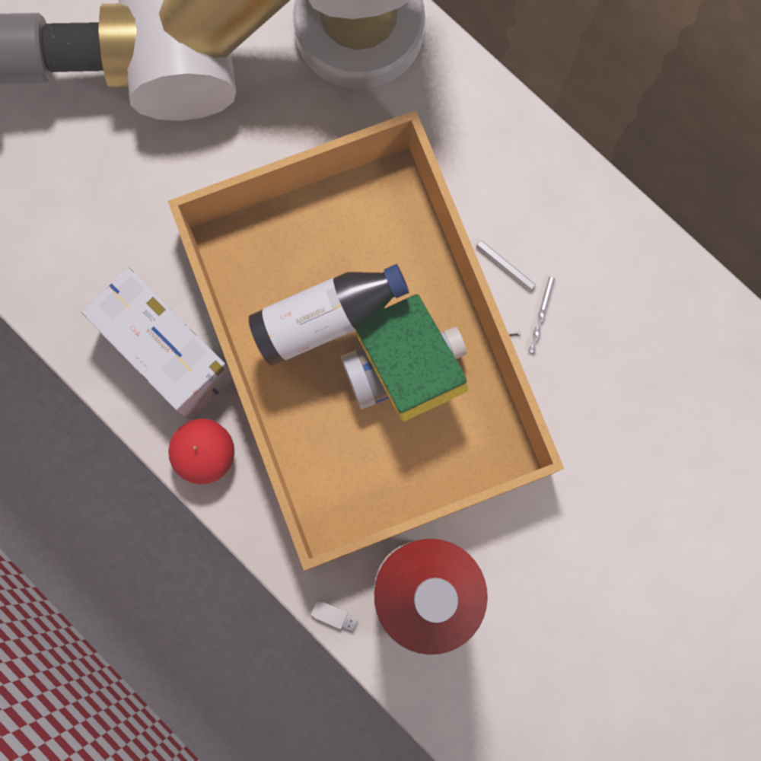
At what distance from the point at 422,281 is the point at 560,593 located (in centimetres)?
34.3

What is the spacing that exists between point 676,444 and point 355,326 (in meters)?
0.35

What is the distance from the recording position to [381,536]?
38.55 inches

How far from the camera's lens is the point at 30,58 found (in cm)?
102.9

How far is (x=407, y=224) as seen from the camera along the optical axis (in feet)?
3.62

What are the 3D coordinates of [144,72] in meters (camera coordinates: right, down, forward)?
(-0.227, -0.296, 1.018)

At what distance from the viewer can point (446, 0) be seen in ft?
4.76

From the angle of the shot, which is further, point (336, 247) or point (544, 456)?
point (336, 247)

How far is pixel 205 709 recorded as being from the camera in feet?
5.47

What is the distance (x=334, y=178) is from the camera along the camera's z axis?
1.11 m

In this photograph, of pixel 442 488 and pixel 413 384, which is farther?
pixel 442 488

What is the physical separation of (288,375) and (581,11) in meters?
0.54

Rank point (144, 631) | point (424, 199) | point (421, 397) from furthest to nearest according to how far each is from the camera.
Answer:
point (144, 631) > point (424, 199) > point (421, 397)

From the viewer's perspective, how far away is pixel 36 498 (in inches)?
67.74

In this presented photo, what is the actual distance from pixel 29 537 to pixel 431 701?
0.92 meters

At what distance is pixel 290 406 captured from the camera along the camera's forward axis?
107.1 centimetres

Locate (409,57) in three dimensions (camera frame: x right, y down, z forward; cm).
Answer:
(3.1, -33.8, 110.9)
